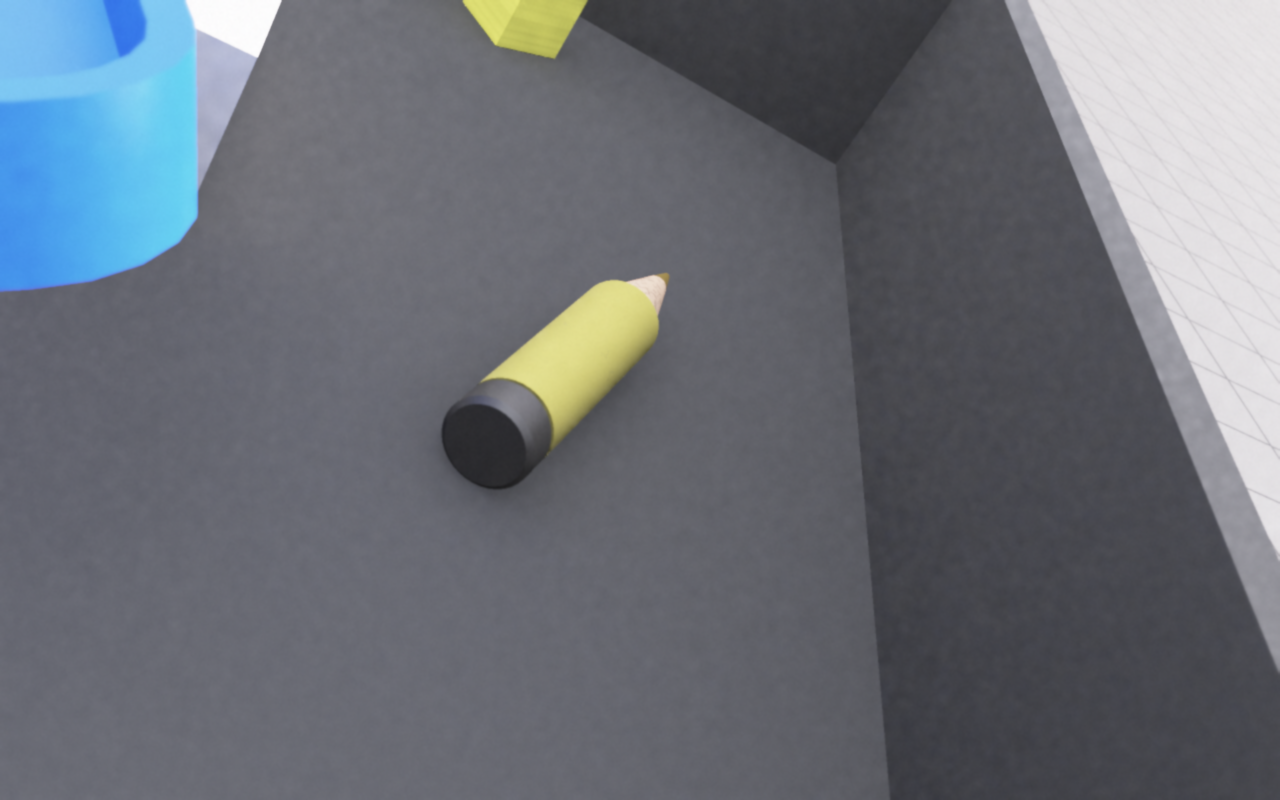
3D dist the point at (203,573) to the marker at (552,382): 7 centimetres
lens-to-marker at (552,382) distance: 24 centimetres
the point at (1032,651) camera depth: 22 centimetres
camera-to-point at (429,631) distance: 21 centimetres
